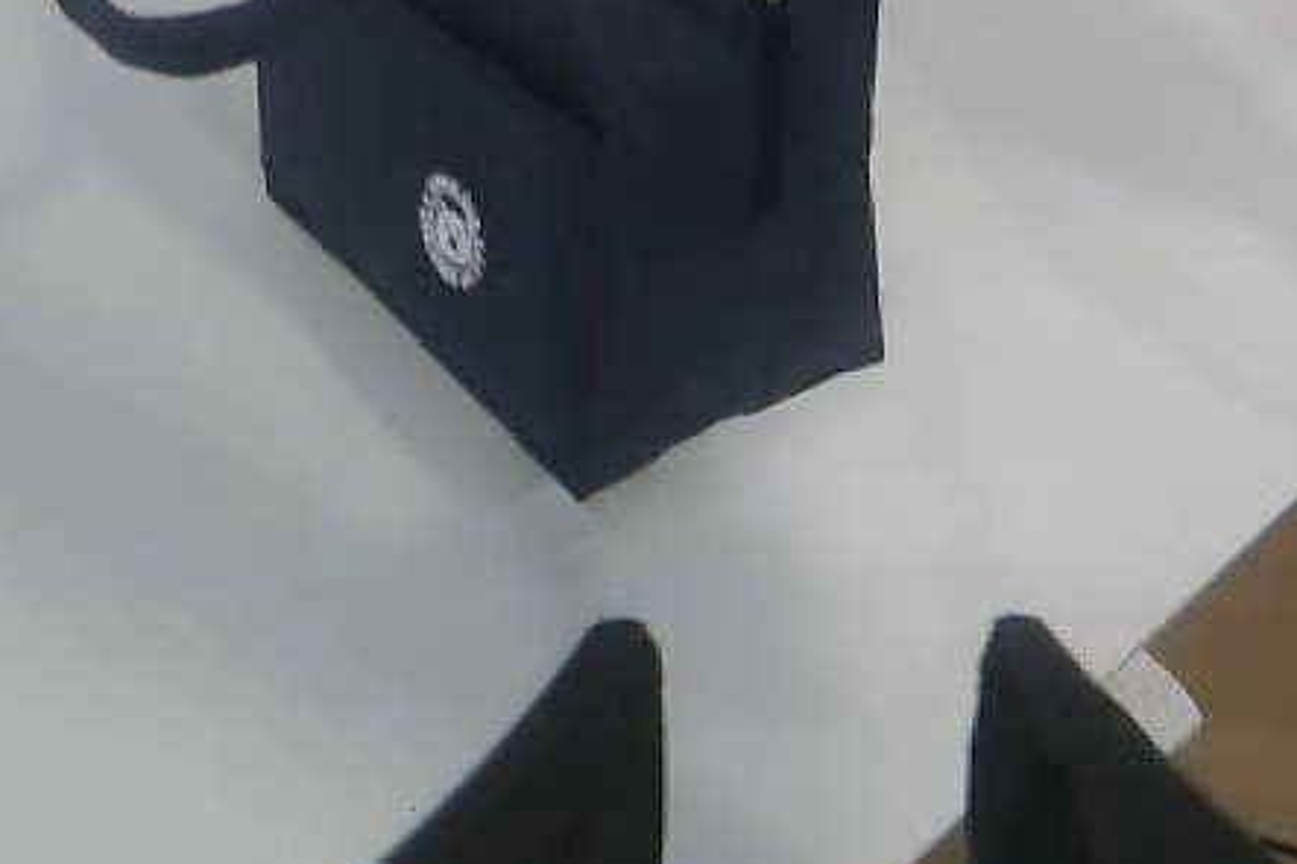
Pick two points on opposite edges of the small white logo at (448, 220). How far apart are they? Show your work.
True size ≈ 3.7 cm
Edges: (440, 175), (462, 287)
Size in the image = √((462 - 440)² + (287 - 175)²) = 114 px
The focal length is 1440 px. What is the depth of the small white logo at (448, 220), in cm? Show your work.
Depth = focal length × true size / size in the image = 1440 × 3.7 / 114 = 46.7 cm
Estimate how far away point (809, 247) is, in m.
0.416
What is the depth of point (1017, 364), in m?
0.572
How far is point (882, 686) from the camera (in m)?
0.468
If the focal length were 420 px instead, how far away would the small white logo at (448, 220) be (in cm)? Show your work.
Depth = focal length × true size / size in the image = 420 × 3.7 / 114 = 13.6 cm
